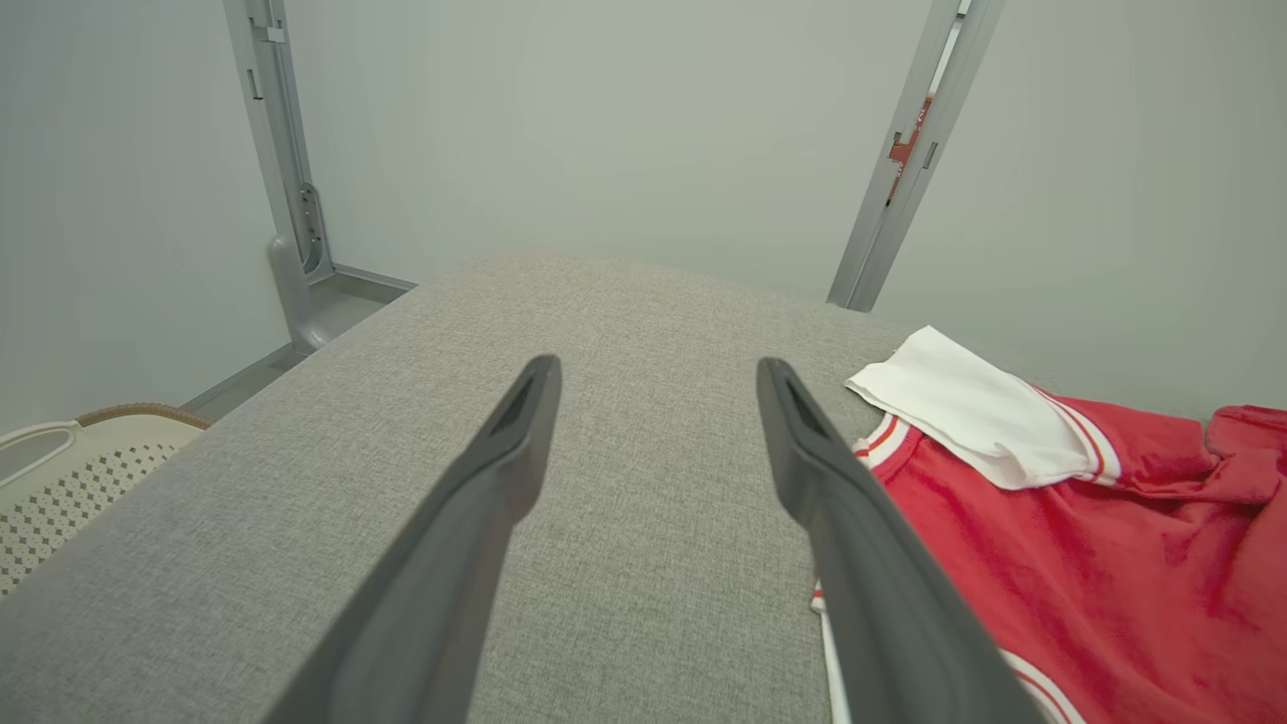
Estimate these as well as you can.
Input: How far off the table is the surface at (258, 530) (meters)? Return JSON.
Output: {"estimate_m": 0.000}
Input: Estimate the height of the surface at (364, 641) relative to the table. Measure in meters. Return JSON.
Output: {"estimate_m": 0.145}
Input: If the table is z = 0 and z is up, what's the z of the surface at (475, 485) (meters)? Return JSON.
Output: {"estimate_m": 0.144}
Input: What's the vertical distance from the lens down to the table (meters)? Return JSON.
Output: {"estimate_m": 0.205}
